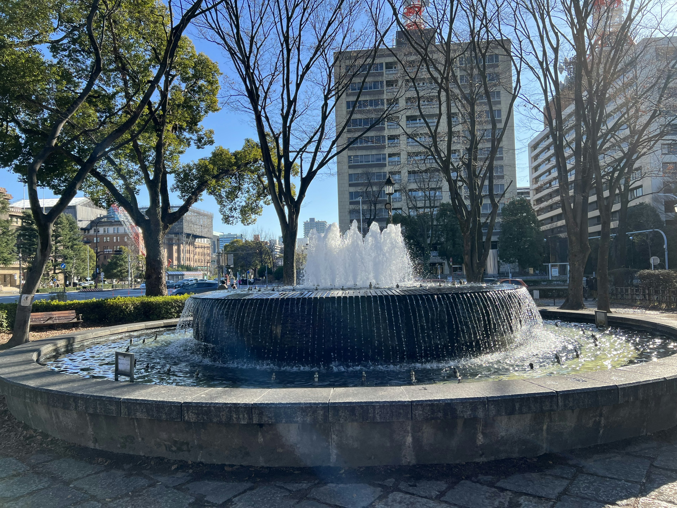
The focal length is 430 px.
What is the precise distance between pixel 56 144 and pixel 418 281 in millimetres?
13364

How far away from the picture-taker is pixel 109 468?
4.06 m

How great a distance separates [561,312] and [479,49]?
8.53 meters

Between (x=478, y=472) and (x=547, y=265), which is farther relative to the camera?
(x=547, y=265)

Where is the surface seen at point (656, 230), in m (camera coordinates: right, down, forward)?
(19.33, -1.43, 26.45)

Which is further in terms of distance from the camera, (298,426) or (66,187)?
(66,187)

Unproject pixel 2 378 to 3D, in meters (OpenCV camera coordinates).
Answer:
(-4.13, 1.52, 5.34)

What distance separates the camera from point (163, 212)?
18.3 metres

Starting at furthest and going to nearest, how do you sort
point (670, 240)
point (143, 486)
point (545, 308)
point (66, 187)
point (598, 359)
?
point (670, 240), point (545, 308), point (66, 187), point (598, 359), point (143, 486)

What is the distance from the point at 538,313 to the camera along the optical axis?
9.71 meters

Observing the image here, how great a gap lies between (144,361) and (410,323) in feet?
15.9

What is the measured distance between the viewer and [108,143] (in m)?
10.2

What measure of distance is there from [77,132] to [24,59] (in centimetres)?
255

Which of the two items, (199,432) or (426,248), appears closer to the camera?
(199,432)

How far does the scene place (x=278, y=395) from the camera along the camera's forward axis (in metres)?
4.20

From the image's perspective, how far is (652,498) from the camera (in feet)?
10.7

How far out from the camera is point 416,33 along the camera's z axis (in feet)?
53.9

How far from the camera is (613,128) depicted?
15.9 meters

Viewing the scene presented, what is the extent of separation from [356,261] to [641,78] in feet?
52.1

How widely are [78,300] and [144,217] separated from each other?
3.99 m

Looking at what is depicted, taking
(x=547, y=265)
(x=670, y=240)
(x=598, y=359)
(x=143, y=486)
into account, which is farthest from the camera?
(x=547, y=265)

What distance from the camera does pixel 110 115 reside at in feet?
39.9

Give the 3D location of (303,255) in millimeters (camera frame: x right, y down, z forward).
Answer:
(-5844, 308, 72250)
